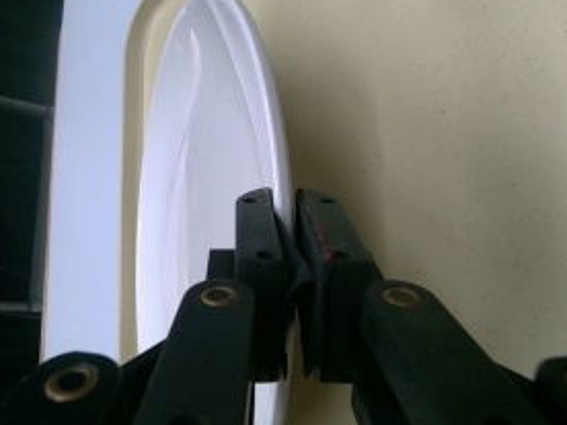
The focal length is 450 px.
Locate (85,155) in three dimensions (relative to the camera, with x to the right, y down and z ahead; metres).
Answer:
(-0.183, -0.053, 0.395)

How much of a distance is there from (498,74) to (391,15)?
0.048 metres

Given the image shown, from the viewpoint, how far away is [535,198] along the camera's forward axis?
0.122 metres

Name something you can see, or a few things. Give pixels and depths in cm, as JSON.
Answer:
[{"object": "white plate", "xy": [202, 165], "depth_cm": 20.2}]

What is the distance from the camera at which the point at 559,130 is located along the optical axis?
0.393 ft

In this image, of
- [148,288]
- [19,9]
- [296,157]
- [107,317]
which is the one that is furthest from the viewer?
[19,9]

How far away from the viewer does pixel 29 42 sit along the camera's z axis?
5.271 feet

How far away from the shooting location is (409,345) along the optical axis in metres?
0.063

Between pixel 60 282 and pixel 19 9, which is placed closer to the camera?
pixel 60 282

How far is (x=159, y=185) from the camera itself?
233 mm

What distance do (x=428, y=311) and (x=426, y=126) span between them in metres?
0.090

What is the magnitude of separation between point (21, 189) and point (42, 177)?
0.090 m

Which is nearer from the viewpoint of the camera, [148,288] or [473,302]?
[473,302]

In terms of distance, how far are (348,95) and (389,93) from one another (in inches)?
0.73

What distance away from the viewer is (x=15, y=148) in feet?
5.279

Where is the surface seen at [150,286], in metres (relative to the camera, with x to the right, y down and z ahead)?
(-0.072, 0.040, 0.238)

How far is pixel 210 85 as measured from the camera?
192 millimetres

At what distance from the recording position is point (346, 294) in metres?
0.080
